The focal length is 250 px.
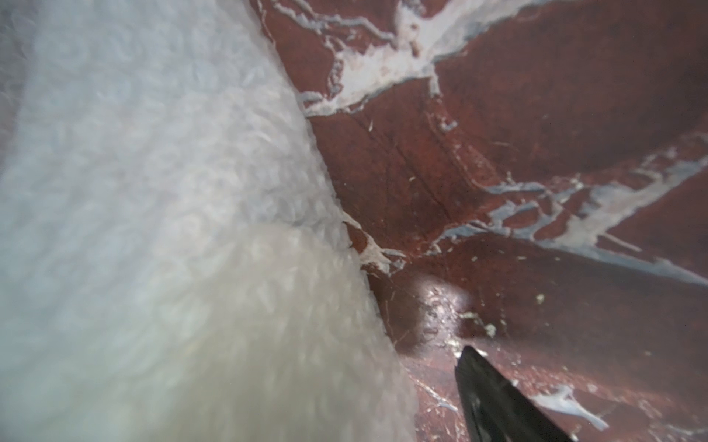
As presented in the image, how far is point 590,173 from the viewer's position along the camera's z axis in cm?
7.4

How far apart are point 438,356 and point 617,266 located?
0.071 metres

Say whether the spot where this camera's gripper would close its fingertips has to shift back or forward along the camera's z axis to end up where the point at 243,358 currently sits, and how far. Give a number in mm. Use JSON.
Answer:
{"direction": "back", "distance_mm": 29}

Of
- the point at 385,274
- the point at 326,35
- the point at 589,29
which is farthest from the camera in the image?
the point at 385,274

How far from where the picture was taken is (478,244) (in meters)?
0.091

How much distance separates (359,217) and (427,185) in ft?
0.097

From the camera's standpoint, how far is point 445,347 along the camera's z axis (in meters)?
0.108

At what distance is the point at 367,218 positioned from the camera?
0.334ft

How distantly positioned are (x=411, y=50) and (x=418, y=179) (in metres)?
0.039

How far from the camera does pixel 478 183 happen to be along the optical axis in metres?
0.085

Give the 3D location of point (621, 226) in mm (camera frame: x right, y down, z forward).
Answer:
(84, 2, 76)

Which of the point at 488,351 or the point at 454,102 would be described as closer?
the point at 454,102

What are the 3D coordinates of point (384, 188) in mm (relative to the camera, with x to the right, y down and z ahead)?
(14, -10, 96)

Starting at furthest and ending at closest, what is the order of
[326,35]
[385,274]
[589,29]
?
[385,274] → [326,35] → [589,29]

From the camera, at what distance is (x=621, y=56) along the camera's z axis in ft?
0.212

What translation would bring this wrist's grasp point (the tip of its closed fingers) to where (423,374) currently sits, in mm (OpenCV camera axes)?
(35, 18, 22)

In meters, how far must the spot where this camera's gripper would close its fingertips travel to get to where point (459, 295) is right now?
0.049

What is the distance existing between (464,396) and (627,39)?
11.1cm

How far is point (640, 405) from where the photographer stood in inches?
3.53

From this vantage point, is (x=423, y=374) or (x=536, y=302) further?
(x=423, y=374)

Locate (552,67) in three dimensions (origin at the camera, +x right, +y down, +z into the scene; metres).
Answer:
(0.058, -0.039, 0.070)

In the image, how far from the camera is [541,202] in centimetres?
8.0

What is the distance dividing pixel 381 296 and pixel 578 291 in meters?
0.070

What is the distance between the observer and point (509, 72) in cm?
7.3

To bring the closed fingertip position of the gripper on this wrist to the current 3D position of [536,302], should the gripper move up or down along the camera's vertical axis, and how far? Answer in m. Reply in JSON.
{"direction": "up", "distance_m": 0.022}

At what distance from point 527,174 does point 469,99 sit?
2.9cm

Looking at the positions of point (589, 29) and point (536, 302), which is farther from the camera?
point (536, 302)
